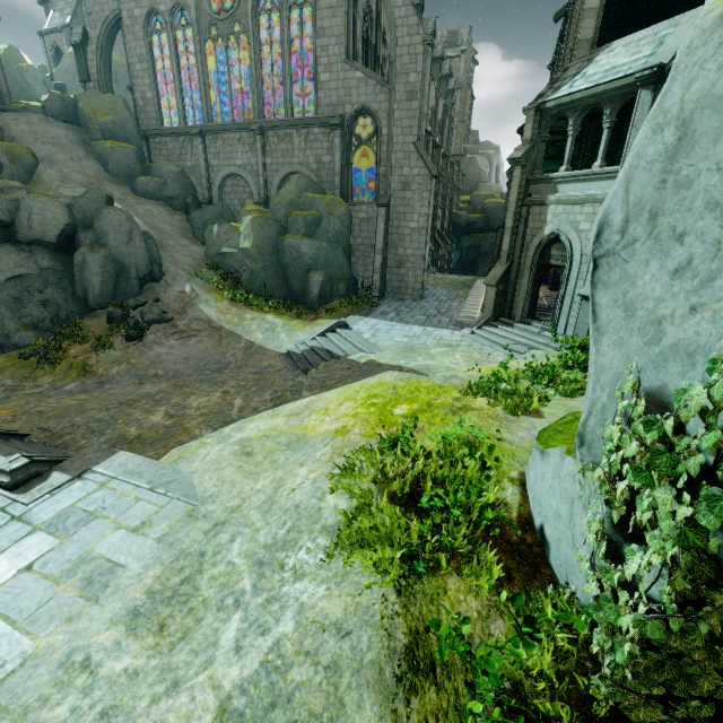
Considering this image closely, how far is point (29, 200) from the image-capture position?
638 inches

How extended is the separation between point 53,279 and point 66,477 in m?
14.8

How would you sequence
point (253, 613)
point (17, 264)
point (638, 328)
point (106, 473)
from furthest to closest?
point (17, 264), point (106, 473), point (253, 613), point (638, 328)

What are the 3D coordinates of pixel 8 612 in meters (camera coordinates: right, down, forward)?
(-4.63, 3.30, 4.75)

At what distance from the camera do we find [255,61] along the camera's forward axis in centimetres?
2291

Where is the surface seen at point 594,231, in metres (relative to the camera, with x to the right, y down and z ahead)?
(2.35, -1.31, 3.63)

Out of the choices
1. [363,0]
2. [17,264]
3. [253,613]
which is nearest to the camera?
[253,613]

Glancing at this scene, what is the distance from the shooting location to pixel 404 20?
1950 centimetres

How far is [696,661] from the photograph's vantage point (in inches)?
105

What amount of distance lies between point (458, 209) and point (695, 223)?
187ft

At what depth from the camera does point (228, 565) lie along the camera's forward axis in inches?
210

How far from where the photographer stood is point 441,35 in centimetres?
5600

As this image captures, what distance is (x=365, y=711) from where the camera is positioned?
352cm

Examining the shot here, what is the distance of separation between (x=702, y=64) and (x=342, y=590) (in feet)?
19.3

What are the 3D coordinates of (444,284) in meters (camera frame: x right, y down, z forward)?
(7.14, -6.65, 31.08)

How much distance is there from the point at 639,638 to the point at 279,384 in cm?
1197

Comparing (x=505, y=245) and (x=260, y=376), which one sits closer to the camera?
(x=260, y=376)

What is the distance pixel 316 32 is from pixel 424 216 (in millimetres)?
12273

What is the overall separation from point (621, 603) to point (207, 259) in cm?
2417

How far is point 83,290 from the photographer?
58.1ft

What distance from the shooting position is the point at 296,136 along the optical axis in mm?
23375

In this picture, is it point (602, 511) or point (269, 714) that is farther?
point (269, 714)
